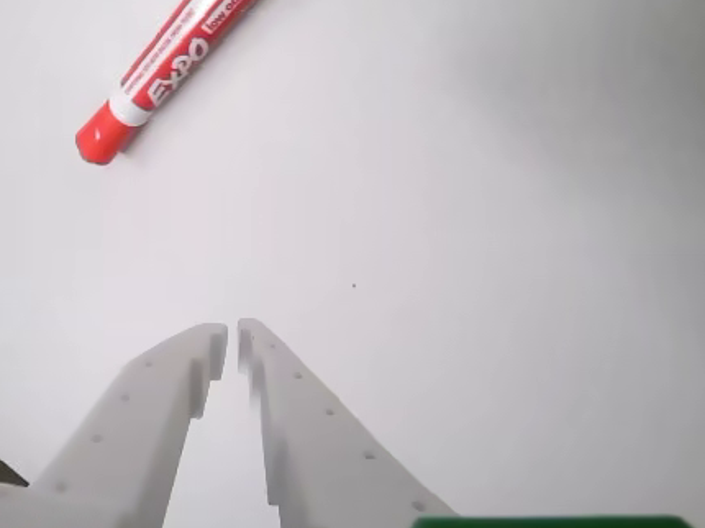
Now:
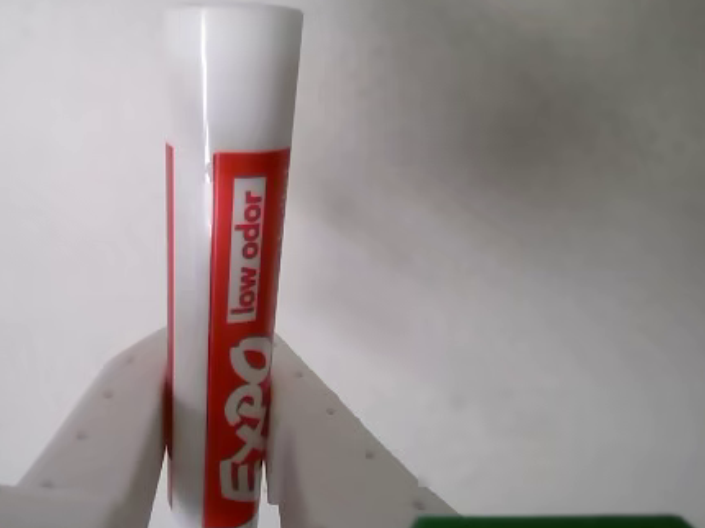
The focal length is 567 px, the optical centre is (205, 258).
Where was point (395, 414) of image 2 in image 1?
[306, 288]
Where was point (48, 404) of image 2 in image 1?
[52, 225]
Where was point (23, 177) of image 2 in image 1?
[49, 36]
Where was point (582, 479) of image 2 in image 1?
[454, 382]
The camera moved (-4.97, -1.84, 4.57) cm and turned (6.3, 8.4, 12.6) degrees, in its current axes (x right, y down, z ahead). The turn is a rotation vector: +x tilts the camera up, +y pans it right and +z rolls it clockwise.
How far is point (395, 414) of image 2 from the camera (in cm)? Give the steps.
Match in image 1: (306, 288)
Lens distortion: small
Without the rotation = (306, 288) rotated by (-6.3, -8.4, -12.6) degrees = (234, 336)
Parallax in x = 234 − 395 = -161 px
Pixels from centre = 234 − 205 = 29 px
Depth = (focal length × move right − pixels from centre × move ahead) ÷ parallax = (567 × (-4.97) − 29 × 4.57) ÷ (-161) = (-2817.99 − 132.53) ÷ (-161) = -2950.52 ÷ (-161) = 18.3 cm
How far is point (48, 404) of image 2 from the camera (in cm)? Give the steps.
Match in image 1: (52, 225)
Lens distortion: small
Without the rotation = (52, 225) rotated by (-6.3, -8.4, -12.6) degrees = (-38, 333)
Parallax in x = -38 − 48 = -86 px
Pixels from centre = -38 − 205 = -243 px
Depth = (focal length × move right − pixels from centre × move ahead) ÷ parallax = (567 × (-4.97) − (-243) × 4.57) ÷ (-86) = (-2817.99 − (-1110.51)) ÷ (-86) = -1707.48 ÷ (-86) = 19.9 cm
